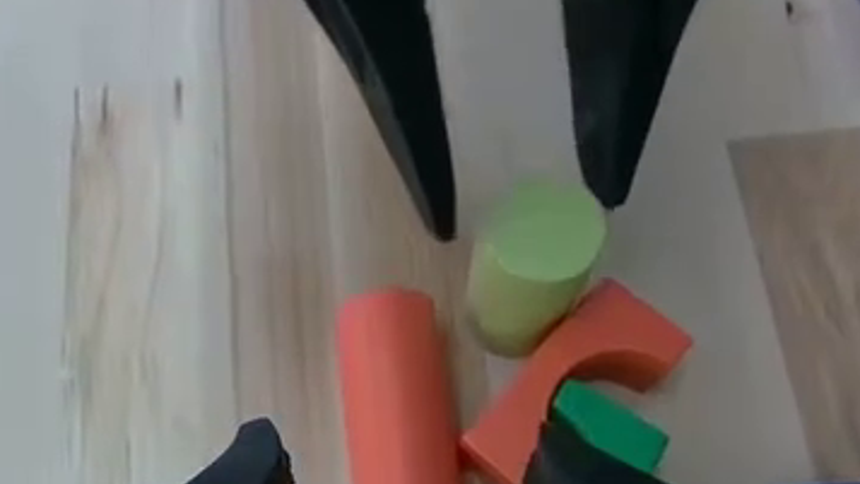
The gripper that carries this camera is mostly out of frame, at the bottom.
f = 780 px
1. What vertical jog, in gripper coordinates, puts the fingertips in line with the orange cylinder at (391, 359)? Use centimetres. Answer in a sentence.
In the gripper frame, the vertical correction needed to align with the orange cylinder at (391, 359) is 2.4 centimetres down.
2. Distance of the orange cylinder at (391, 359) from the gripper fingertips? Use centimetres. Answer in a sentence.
Measured from the fingertips, the orange cylinder at (391, 359) is 10.0 centimetres away.
